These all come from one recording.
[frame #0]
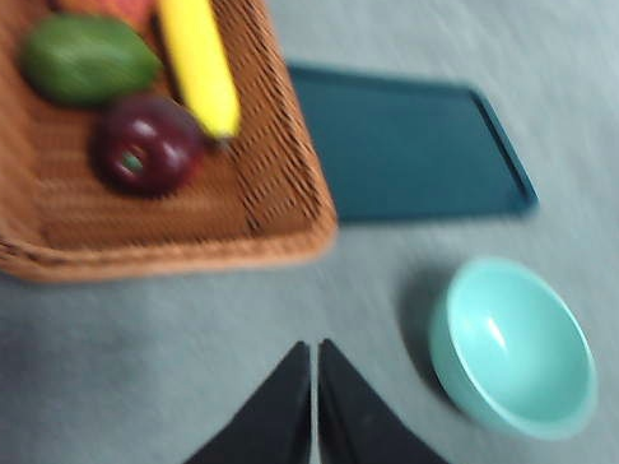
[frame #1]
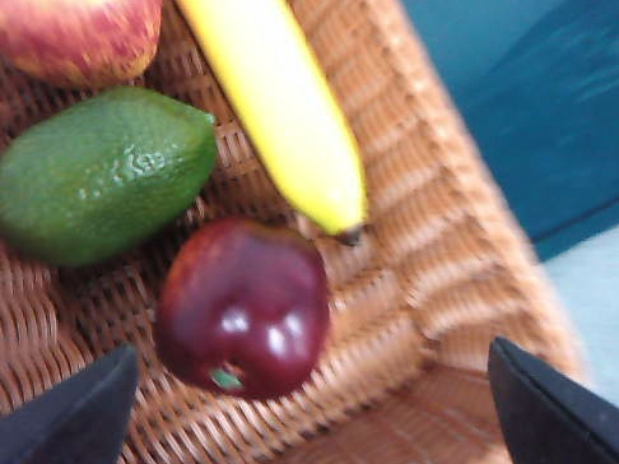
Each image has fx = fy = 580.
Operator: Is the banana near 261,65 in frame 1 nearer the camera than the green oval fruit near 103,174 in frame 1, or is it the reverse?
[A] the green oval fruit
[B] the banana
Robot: A
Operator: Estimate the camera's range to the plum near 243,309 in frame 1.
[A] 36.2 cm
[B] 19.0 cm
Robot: B
